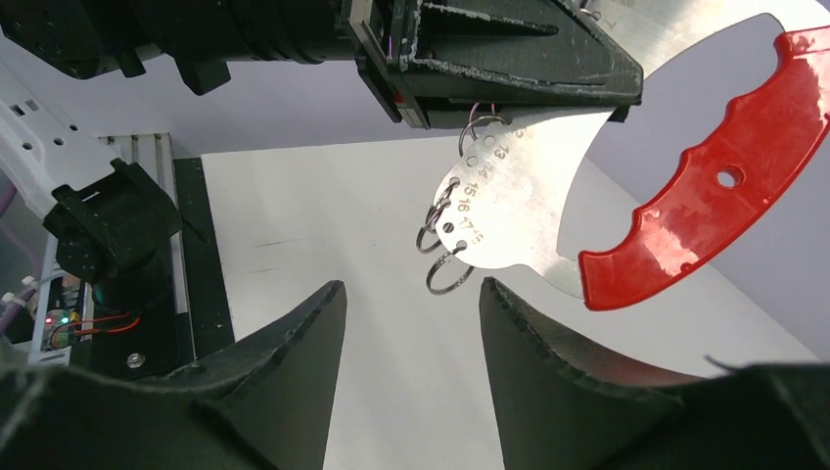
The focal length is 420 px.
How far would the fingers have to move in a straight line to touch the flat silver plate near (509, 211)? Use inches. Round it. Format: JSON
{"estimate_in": 2}
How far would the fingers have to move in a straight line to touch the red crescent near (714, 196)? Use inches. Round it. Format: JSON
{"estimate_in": 4}
